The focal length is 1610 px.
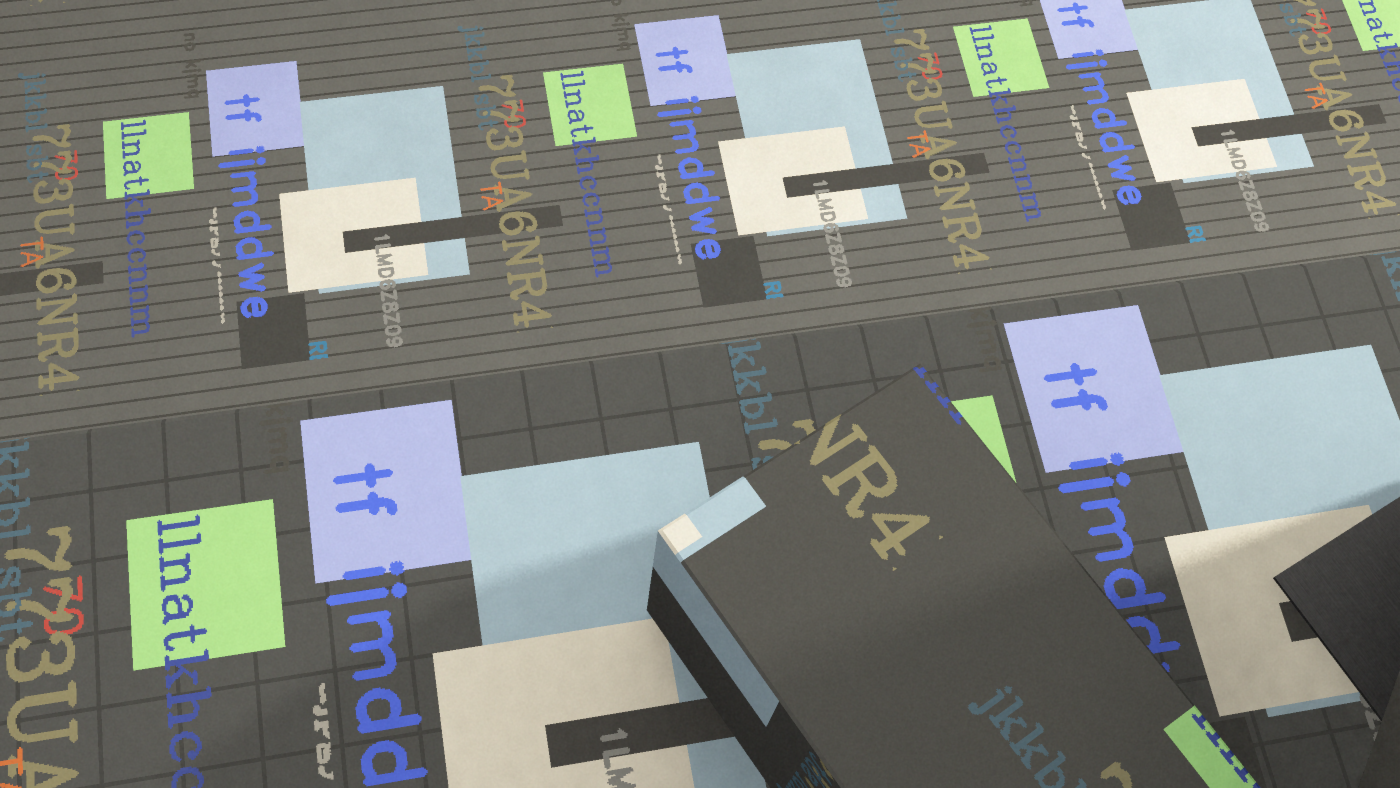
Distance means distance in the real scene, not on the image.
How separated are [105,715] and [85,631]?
0.023 metres

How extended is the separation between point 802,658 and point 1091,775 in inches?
2.68

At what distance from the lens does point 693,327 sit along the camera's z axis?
1209mm

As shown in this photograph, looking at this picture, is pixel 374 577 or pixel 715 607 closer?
pixel 715 607

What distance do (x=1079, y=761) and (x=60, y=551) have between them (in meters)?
0.266

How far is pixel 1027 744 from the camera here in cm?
35.5

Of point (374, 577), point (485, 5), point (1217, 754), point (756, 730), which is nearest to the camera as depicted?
point (1217, 754)

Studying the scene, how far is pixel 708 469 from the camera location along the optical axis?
449 millimetres

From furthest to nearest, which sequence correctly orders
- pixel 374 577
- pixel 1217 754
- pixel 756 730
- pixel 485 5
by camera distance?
pixel 485 5, pixel 374 577, pixel 756 730, pixel 1217 754

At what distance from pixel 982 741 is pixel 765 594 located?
5.8 centimetres

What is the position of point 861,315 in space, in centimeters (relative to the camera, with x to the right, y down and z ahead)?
(12.3, -6.0, 122.2)

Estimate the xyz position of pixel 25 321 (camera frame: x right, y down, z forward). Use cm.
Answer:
(-49.1, -5.3, 117.3)

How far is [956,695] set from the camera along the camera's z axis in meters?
0.358

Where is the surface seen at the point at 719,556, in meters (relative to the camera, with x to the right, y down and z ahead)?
(0.004, 0.037, 0.368)

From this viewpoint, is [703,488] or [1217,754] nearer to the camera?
[1217,754]

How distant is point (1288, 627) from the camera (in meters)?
0.442

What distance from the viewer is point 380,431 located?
0.446 meters

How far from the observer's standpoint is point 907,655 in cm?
36.1

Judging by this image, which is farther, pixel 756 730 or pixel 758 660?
pixel 756 730

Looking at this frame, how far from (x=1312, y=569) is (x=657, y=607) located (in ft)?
0.604

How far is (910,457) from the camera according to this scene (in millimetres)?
381

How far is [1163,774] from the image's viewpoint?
355 millimetres

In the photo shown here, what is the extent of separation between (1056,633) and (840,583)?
0.050 m
